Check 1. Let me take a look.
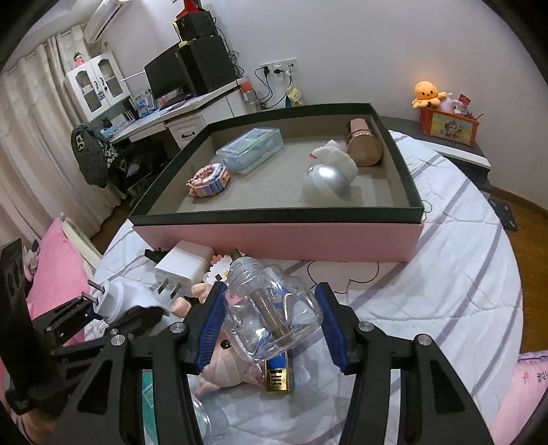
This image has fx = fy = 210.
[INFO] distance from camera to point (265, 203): 23.3 cm
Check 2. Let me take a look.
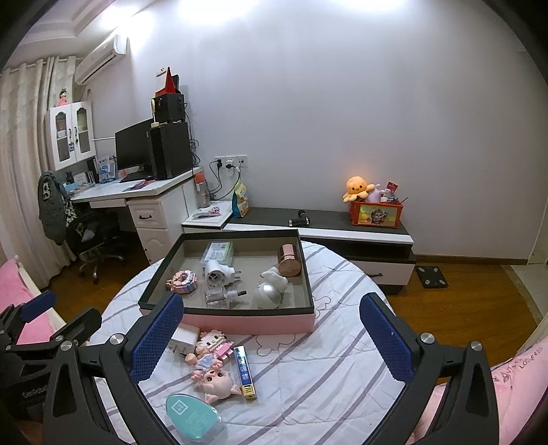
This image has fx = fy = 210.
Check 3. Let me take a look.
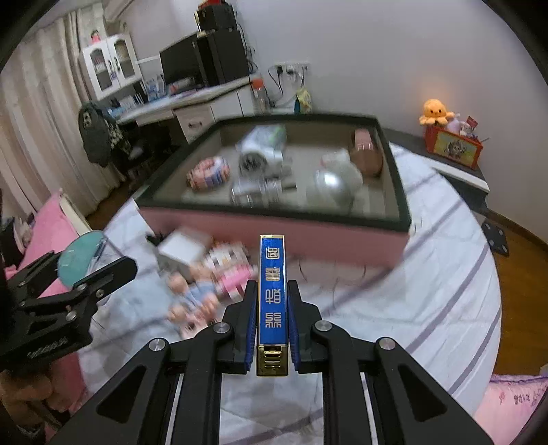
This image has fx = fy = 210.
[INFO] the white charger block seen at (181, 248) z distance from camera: 18.1 cm
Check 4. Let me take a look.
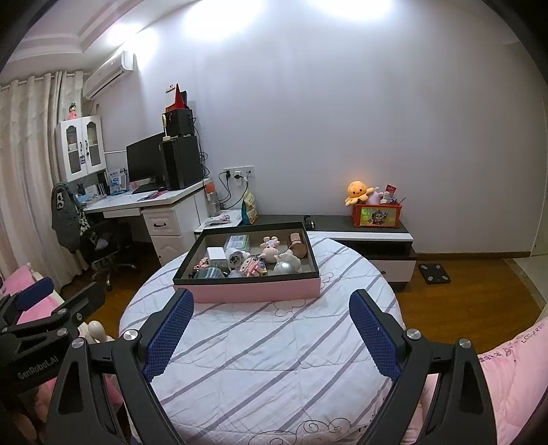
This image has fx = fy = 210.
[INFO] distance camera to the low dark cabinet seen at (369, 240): 117.0 cm
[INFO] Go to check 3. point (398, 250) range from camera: 14.7 cm
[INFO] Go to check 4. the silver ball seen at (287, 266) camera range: 40.8 cm
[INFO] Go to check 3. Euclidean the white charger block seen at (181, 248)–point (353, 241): 14.7 cm
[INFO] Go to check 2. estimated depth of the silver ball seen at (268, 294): 32.1 cm
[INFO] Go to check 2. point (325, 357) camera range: 25.5 cm
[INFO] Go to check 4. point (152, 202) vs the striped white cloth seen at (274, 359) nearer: the striped white cloth seen at (274, 359)
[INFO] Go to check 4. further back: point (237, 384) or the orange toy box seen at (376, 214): the orange toy box seen at (376, 214)
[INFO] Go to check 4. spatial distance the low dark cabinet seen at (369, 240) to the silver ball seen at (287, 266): 94.8 cm
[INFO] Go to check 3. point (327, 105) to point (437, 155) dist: 73.7 cm
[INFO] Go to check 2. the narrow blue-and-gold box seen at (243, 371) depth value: 22.9 cm
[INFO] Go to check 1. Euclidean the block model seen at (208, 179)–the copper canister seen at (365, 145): 19.6 cm
